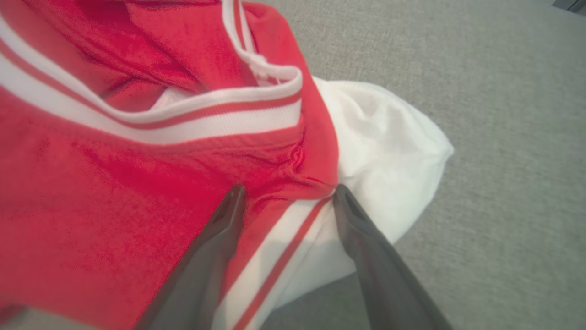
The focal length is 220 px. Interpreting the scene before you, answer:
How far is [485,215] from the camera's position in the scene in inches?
3.64

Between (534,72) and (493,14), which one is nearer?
(534,72)

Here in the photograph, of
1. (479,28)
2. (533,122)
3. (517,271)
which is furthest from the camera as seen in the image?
(479,28)

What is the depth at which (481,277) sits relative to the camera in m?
0.084

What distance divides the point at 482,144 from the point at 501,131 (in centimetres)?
1.5

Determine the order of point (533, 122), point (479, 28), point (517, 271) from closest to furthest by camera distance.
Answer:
1. point (517, 271)
2. point (533, 122)
3. point (479, 28)

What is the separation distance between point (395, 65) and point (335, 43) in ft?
0.120

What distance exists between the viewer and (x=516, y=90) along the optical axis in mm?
119

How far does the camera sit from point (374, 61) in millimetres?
124

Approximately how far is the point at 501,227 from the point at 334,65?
110 mm

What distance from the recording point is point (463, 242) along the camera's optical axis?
8.9cm

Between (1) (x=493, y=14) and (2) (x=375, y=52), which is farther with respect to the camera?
(1) (x=493, y=14)

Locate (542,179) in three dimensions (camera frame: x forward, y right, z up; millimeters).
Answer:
(98, 116, -2)

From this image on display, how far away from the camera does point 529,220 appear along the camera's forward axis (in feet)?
0.301

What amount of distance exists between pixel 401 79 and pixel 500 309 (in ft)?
0.366

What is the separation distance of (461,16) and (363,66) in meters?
0.093

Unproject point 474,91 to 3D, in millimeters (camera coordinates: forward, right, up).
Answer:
(117, 98, 46)

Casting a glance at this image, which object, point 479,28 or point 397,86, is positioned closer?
point 397,86

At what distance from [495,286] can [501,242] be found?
0.059 feet

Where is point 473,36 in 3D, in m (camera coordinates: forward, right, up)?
(0.137, 0.115, 0.090)

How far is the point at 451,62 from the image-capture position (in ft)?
0.412

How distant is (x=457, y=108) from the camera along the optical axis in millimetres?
112

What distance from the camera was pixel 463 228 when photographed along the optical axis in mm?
91
